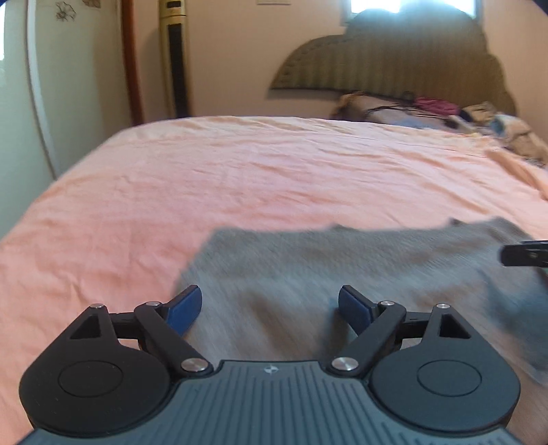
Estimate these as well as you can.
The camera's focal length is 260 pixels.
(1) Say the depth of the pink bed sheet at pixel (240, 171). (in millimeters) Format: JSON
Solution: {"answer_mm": 349}
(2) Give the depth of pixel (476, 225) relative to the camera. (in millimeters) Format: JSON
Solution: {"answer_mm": 249}
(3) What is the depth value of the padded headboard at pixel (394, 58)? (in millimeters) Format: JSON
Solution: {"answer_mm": 1057}
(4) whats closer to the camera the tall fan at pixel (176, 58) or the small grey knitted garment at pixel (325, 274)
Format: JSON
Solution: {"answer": "small grey knitted garment"}
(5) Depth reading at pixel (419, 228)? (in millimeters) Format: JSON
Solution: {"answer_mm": 249}
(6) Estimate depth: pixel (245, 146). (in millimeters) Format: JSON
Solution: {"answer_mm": 427}
